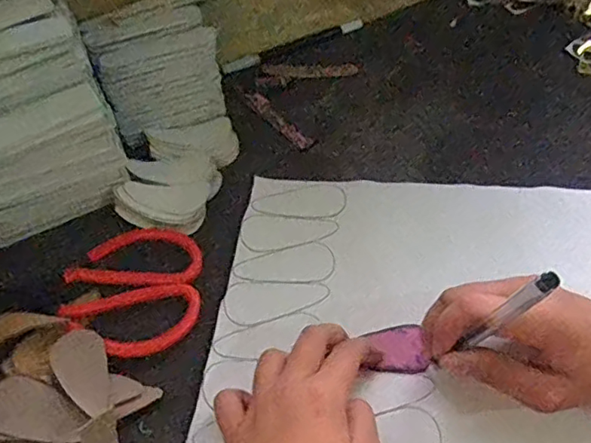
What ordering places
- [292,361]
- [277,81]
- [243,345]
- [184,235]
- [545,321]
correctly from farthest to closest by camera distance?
1. [277,81]
2. [184,235]
3. [243,345]
4. [292,361]
5. [545,321]

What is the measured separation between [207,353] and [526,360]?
0.19 meters

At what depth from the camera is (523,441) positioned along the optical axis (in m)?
0.32

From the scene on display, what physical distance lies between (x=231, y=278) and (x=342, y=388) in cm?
12.6

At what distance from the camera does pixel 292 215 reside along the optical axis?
41.6cm

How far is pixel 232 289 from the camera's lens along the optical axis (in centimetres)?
38.2

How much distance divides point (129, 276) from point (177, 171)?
0.321 ft

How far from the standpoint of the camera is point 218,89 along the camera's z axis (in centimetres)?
46.5

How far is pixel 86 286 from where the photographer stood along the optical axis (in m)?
0.39

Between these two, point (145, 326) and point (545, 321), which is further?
point (145, 326)

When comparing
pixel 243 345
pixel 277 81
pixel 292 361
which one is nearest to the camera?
pixel 292 361

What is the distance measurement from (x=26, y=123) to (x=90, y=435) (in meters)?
0.21

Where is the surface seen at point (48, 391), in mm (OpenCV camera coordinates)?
(-148, 102, 329)

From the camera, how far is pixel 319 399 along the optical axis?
28.1cm

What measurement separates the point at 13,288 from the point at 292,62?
306 millimetres

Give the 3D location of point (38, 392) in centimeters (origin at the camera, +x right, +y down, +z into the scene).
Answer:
(-15.4, 10.3, 33.0)

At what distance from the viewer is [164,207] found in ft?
1.37

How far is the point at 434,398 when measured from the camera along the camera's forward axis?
336 millimetres

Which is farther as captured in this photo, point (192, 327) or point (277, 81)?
point (277, 81)

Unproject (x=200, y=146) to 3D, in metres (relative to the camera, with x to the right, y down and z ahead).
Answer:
(-0.079, -0.062, 0.455)

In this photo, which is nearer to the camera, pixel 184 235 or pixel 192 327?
pixel 192 327

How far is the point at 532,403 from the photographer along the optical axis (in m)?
0.30

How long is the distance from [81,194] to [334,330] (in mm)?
212
